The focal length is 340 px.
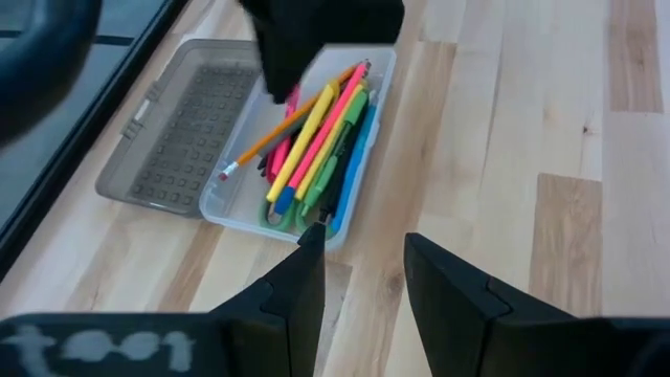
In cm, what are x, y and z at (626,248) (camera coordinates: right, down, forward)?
(21.2, 4.2, 24.6)

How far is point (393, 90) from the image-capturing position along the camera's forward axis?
355 millimetres

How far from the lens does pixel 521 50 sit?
34.4cm

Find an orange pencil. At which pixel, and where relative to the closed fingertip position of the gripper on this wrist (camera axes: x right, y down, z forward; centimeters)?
(254,149), offset (-8.9, -6.0, 21.4)

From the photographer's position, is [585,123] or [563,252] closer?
[563,252]

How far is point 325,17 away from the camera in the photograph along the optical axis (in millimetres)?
153

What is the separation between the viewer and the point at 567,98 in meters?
0.309

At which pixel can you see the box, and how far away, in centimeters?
(353,198), 28.2 centimeters

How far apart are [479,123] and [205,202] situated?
0.260 meters

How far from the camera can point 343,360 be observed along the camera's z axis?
25.3 cm

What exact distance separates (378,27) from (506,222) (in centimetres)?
18.8

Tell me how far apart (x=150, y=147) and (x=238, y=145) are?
5.10 inches

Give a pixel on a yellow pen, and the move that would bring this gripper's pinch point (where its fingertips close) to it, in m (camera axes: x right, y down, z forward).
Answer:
(306, 134), offset (-0.039, -0.072, 0.205)

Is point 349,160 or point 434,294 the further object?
point 349,160

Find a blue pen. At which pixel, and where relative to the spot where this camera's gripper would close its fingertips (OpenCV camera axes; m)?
(350, 178), offset (0.001, -0.031, 0.184)

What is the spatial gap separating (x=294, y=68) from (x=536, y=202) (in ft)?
0.714

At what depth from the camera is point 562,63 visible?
1.070ft

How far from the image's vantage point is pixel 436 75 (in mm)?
352

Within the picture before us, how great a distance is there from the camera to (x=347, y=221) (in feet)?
0.873

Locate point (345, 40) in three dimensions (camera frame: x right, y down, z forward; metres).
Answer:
(0.004, -0.074, 0.165)

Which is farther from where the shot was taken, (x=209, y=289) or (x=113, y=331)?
(x=209, y=289)
